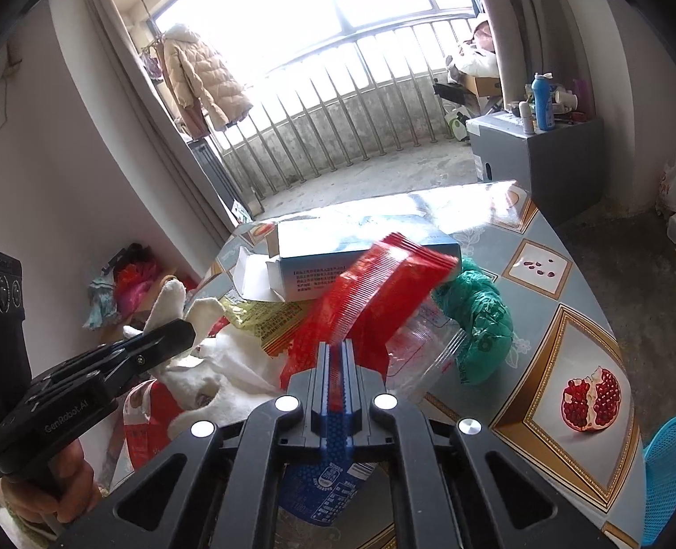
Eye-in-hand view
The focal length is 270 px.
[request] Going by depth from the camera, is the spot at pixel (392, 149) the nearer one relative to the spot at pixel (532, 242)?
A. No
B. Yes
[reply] A.
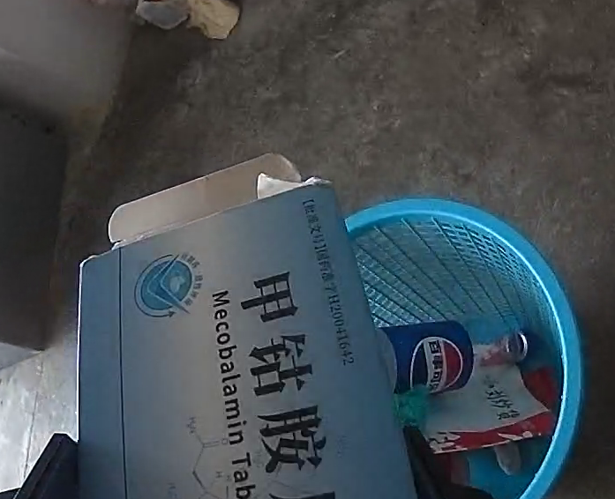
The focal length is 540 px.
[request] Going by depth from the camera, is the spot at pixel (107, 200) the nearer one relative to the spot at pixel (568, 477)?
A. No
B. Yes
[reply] A.
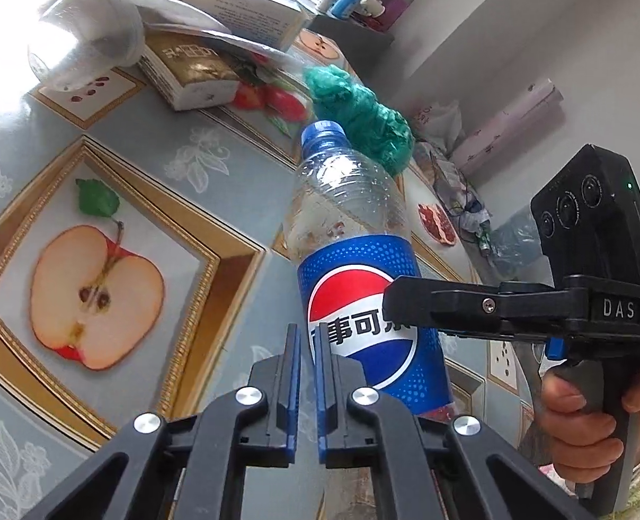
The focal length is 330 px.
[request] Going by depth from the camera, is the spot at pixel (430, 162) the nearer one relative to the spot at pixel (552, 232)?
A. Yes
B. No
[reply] B.
